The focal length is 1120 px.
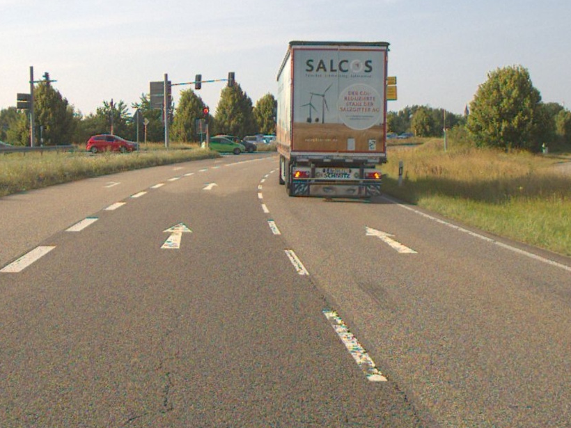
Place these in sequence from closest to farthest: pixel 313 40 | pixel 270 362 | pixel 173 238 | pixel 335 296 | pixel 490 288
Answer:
pixel 270 362
pixel 335 296
pixel 490 288
pixel 173 238
pixel 313 40

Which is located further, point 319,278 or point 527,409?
point 319,278

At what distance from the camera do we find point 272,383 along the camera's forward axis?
24.0 feet

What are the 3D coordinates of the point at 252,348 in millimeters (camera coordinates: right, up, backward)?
(-255, -961, -8532)

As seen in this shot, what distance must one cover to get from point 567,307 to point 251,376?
4.63m

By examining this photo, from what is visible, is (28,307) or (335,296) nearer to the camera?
(28,307)

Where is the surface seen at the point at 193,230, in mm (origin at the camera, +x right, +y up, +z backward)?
(-1605, -276, -19467)

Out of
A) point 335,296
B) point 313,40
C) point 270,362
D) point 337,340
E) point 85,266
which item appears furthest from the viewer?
point 313,40

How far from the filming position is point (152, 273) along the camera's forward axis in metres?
13.2

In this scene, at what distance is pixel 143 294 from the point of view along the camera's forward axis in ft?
37.3

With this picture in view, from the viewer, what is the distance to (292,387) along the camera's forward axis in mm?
7200

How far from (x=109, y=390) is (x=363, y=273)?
699 cm

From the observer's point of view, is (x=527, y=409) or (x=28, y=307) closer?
(x=527, y=409)

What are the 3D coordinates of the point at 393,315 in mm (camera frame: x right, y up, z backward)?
(961, -862, -10221)

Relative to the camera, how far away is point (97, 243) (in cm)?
1701

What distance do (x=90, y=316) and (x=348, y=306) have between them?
246 cm

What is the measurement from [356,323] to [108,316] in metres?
2.16

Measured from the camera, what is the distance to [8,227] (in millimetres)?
19493

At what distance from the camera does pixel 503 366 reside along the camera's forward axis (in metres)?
8.02

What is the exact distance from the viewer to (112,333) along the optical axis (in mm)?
9003

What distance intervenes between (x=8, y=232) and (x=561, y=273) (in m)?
9.32

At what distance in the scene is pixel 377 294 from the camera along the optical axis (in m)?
11.7

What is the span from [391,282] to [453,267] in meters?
1.89
